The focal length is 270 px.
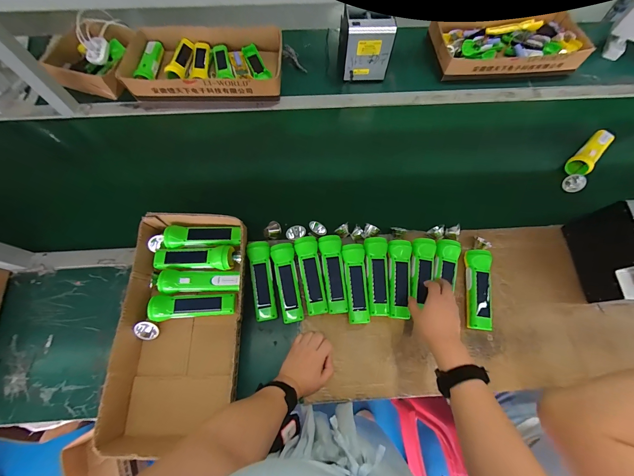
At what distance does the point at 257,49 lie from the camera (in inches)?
32.45

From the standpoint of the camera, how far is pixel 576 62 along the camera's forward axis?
0.769 metres

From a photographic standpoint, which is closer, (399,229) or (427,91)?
(399,229)

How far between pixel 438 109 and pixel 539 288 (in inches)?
20.59

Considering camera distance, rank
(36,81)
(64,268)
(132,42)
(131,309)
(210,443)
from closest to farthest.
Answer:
(210,443) < (131,309) < (64,268) < (36,81) < (132,42)

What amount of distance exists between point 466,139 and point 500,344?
1.752 ft

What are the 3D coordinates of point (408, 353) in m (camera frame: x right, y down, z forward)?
(0.185, 0.234, 0.553)

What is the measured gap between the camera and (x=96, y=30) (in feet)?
2.581

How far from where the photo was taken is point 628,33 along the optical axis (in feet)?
2.685

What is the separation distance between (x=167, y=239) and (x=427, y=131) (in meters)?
0.703

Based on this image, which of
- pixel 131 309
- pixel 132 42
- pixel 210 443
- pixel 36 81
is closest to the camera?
pixel 210 443

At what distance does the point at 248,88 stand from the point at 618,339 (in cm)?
104.2

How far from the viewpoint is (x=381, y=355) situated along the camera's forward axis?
21.67 inches

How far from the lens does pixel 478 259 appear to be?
1.915 feet

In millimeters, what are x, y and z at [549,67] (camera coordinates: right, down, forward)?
(668, -490, 783)

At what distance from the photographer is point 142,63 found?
29.81 inches

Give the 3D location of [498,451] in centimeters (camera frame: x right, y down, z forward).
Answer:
(19.8, 23.2, 29.6)

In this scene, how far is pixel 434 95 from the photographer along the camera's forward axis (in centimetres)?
78.3

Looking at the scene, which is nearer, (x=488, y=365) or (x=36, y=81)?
(x=488, y=365)

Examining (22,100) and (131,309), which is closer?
(131,309)

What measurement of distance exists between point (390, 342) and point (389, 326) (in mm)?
32

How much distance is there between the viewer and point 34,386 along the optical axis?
52.1 cm

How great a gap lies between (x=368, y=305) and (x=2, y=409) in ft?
2.362
